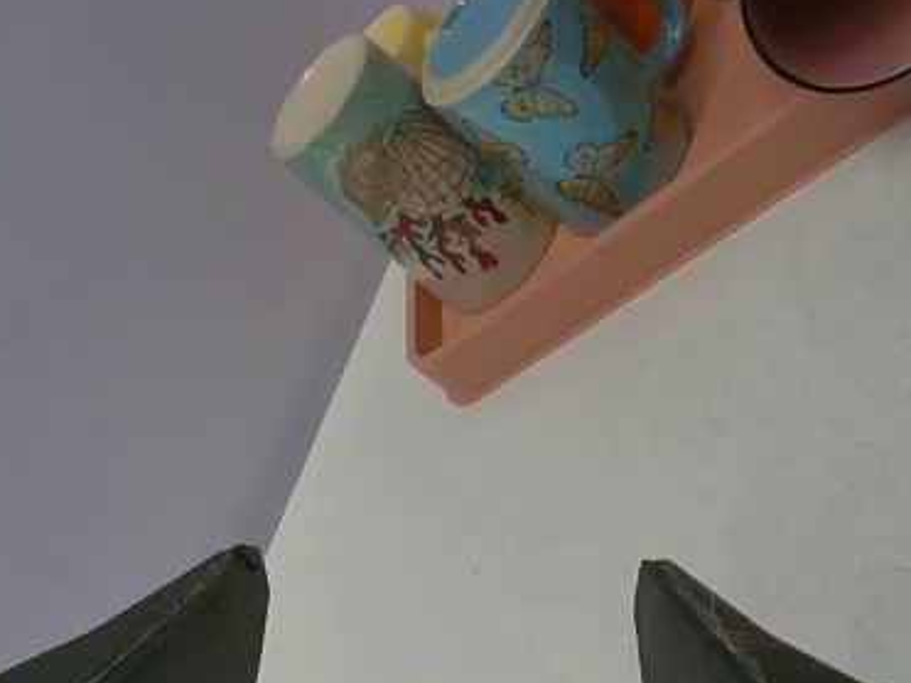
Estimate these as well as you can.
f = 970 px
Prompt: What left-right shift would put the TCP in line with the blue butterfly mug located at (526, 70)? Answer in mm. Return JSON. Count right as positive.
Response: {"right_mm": 22}

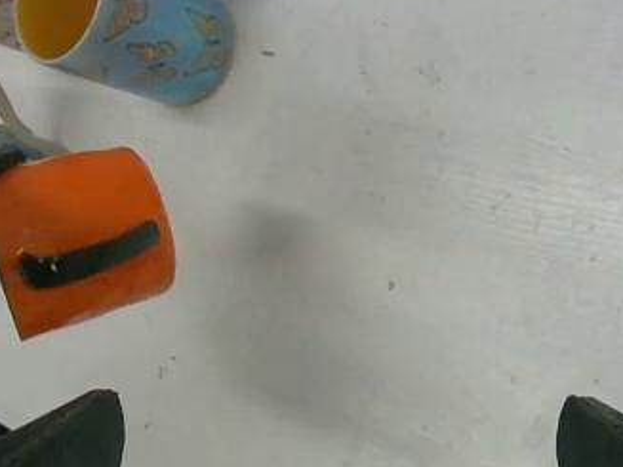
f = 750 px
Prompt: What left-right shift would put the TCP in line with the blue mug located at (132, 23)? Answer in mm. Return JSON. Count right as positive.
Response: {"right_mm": -129}

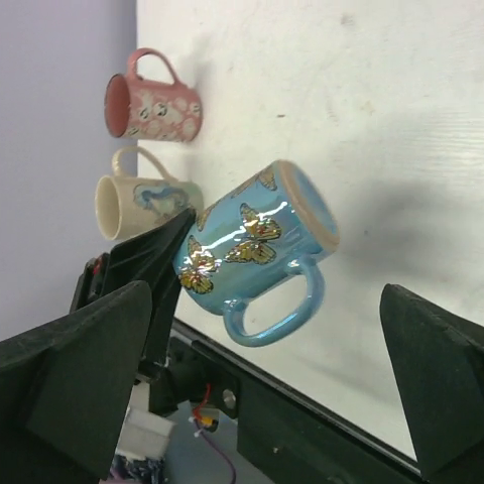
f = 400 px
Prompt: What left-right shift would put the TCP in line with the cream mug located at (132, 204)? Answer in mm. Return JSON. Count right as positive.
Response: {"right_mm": -188}

